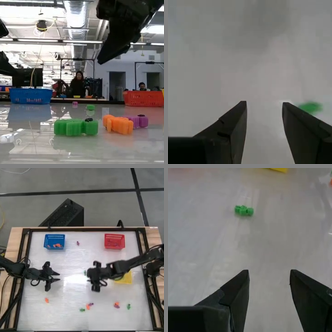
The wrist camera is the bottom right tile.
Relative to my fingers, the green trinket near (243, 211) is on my left.
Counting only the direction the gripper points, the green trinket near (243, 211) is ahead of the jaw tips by 17.3 cm.
